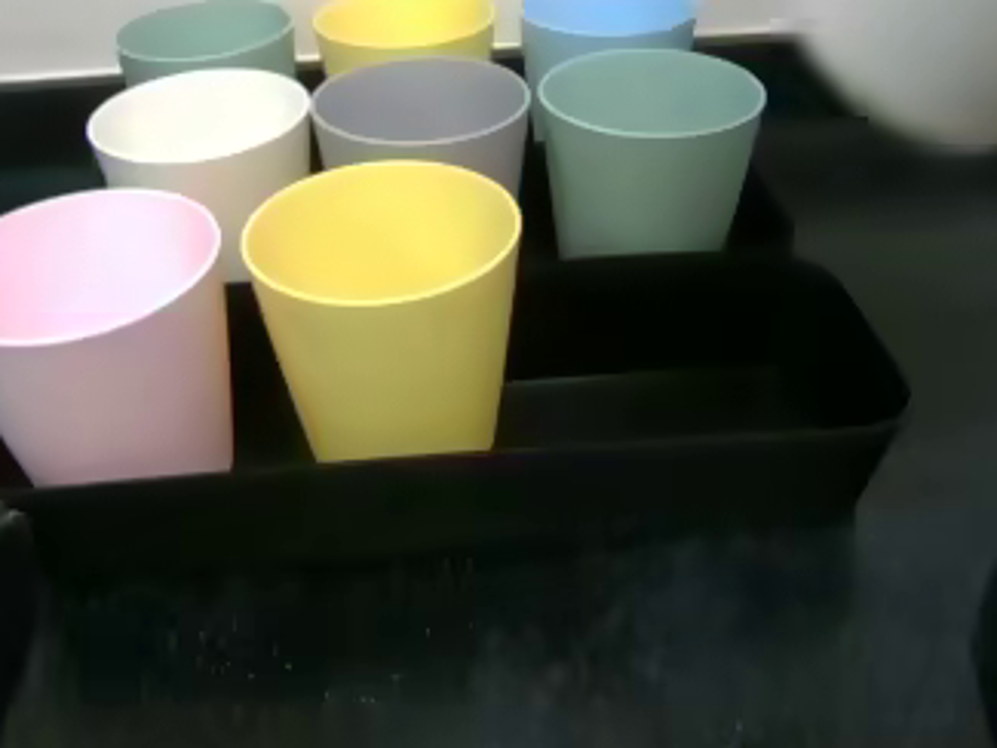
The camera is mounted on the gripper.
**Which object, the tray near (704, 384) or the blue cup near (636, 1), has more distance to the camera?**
The blue cup.

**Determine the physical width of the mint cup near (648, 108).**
Roughly 6.7 cm.

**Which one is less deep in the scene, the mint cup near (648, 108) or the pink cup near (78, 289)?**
The pink cup.

